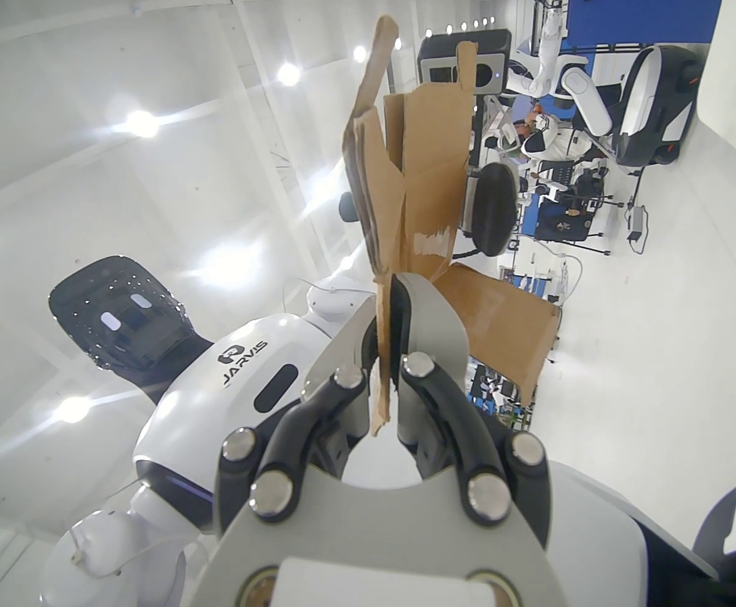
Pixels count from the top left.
For this image, is the camera closer to point (232,383) or not, when compared with point (559,231)?
Options: No | Yes
-> Yes
What's the depth to point (671,92)?
Options: 1.94 m | 0.83 m | 2.96 m | 1.27 m
-> 1.27 m
What's the spatial distance between point (201,57) and point (232,383)?
Options: 8.78 m | 4.67 m | 16.53 m
-> 4.67 m
